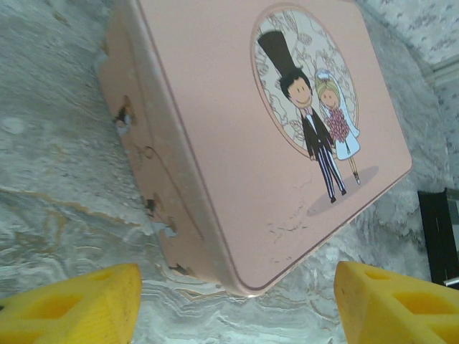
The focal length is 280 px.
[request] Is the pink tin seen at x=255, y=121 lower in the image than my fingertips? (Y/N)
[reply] N
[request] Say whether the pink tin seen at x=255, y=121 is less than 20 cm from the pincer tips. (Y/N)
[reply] Y
